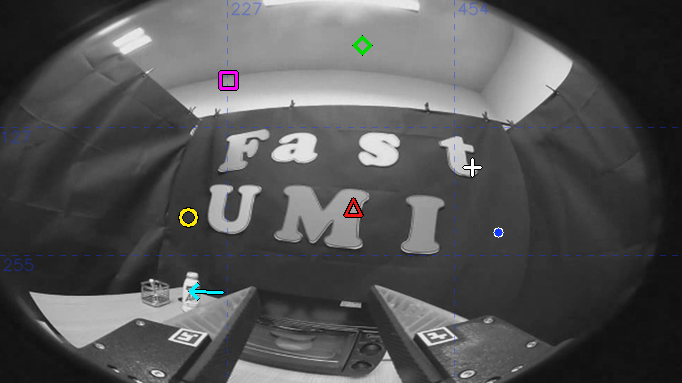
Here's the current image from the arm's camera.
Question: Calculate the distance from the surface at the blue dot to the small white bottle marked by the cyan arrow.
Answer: About 117.3 cm.

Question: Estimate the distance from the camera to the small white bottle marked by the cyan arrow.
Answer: About 49.6 cm from the camera.

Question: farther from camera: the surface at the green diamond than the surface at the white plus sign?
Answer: yes

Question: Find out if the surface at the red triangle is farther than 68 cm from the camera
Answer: yes

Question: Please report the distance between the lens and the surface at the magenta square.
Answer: It's 164.3 cm away.

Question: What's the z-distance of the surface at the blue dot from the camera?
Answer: Around 77.4 cm.

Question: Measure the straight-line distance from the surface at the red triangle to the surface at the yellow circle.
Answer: 81.5 cm or so.

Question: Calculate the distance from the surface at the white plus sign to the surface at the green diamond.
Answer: 141.0 cm or so.

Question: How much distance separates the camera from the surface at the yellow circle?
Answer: Roughly 94.1 cm from the viewpoint.

